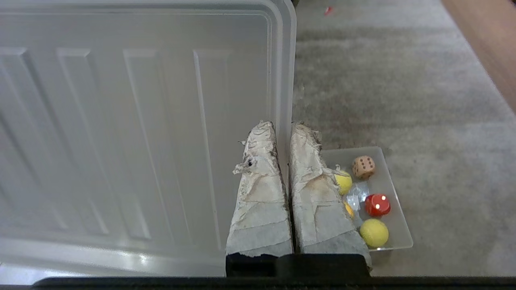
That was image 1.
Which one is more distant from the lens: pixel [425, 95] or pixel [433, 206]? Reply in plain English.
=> Of the pair pixel [425, 95] and pixel [433, 206], the one farther out is pixel [425, 95].
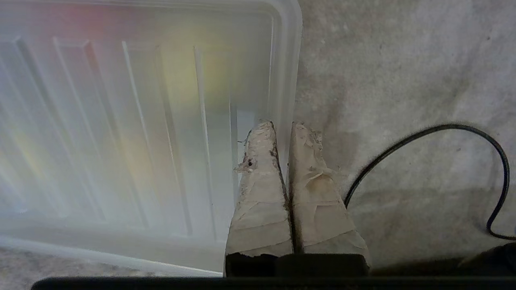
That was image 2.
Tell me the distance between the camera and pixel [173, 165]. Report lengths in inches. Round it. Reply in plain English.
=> Pixel [173, 165] has a depth from the camera of 12 inches.
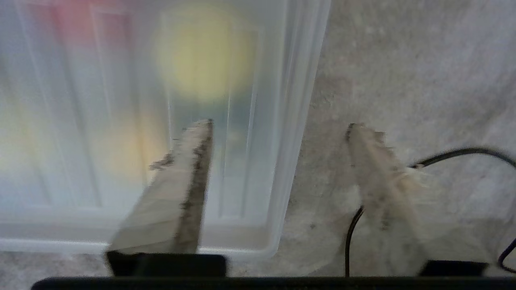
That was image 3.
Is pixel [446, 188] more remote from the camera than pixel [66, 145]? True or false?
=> true
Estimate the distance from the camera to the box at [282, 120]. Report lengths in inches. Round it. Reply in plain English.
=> The range from the camera to the box at [282, 120] is 10 inches.
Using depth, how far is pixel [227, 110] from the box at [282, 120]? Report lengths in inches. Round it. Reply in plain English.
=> The 3D distance between pixel [227, 110] and the box at [282, 120] comes to 2 inches.
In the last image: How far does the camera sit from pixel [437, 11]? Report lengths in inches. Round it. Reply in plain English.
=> Pixel [437, 11] appears at a camera distance of 9 inches.
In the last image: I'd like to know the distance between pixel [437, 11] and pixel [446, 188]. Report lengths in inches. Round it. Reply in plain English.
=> The real-world distance between pixel [437, 11] and pixel [446, 188] is approximately 9 inches.
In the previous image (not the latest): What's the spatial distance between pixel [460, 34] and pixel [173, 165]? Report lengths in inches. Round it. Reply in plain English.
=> The 3D distance between pixel [460, 34] and pixel [173, 165] comes to 14 inches.
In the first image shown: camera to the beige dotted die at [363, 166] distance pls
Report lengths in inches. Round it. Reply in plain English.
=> Looking through the camera, the beige dotted die at [363, 166] is about 28 inches away.
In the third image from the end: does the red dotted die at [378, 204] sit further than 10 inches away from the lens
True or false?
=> true
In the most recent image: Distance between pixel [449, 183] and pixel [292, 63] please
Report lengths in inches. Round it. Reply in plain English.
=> The direct distance between pixel [449, 183] and pixel [292, 63] works out to 10 inches.
